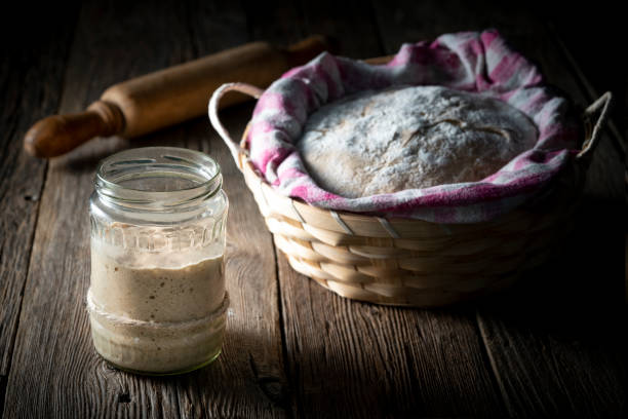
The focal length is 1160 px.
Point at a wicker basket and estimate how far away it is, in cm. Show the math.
Position in the image: (416, 243)
Endpoints: (268, 228), (563, 234)
Span in the image = √((563 - 268)² + (234 - 228)²) = 295 px
Physical span ≈ 21.8 cm
Distance = focal length · physical span / span in the image = 1160 · 21.8 / 295 = 85.7 cm
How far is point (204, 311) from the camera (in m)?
0.801
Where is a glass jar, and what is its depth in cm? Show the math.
Position in the image: (157, 260)
Endpoints: (157, 147), (157, 373)
Span in the image = 373 - 147 = 226 px
Physical span ≈ 15.3 cm
Distance = focal length · physical span / span in the image = 1160 · 15.3 / 226 = 78.5 cm
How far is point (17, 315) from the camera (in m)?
0.879
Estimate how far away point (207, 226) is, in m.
0.782
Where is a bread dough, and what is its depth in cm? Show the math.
Position in the image: (411, 140)
Endpoints: (299, 150), (535, 127)
Span in the image = √((535 - 299)² + (150 - 127)²) = 237 px
Physical span ≈ 18.4 cm
Distance = focal length · physical span / span in the image = 1160 · 18.4 / 237 = 90.1 cm
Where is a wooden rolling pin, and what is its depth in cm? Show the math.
Position in the image: (167, 97)
Endpoints: (24, 146), (325, 39)
Span in the image = √((325 - 24)² + (146 - 39)²) = 319 px
Physical span ≈ 30.6 cm
Distance = focal length · physical span / span in the image = 1160 · 30.6 / 319 = 111.3 cm
